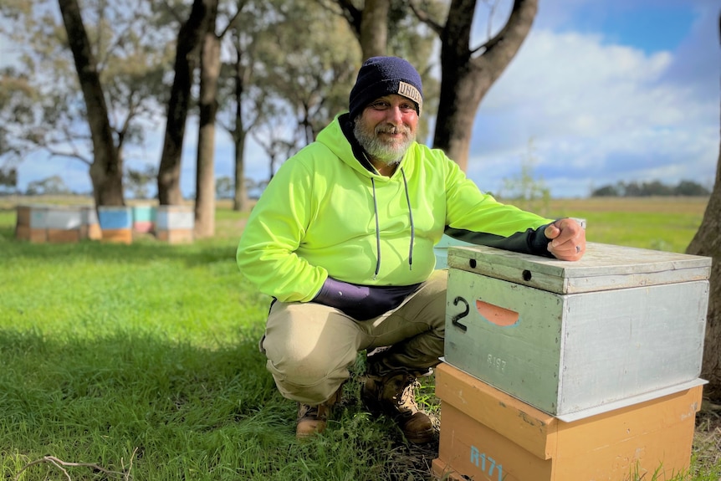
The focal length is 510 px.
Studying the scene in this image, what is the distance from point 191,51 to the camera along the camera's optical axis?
991 centimetres

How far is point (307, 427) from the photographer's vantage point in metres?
2.32

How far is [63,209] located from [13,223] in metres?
6.00

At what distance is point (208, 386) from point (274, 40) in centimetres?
1777

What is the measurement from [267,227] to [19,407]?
5.37 ft

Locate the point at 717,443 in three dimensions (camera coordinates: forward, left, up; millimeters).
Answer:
(2381, -1666, -949)

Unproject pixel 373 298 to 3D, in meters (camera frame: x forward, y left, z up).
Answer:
(2.36, -0.06, -0.27)

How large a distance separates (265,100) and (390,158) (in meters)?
23.2

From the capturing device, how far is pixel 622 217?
2295cm

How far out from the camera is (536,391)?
163 centimetres

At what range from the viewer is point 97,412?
8.27ft

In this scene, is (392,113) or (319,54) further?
(319,54)

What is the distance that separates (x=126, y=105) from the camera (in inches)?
789

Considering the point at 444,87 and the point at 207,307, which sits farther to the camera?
the point at 444,87

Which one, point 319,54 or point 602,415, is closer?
point 602,415

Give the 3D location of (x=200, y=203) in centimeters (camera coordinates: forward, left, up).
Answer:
(1141, 358, 82)

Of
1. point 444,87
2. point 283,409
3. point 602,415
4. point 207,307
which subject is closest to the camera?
point 602,415

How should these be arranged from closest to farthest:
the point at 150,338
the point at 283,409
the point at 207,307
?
the point at 283,409 → the point at 150,338 → the point at 207,307

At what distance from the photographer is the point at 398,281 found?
95.0 inches

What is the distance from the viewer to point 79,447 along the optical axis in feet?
7.39

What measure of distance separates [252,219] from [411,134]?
2.75ft

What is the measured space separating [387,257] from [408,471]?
916 mm

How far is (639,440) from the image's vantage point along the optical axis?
5.84ft
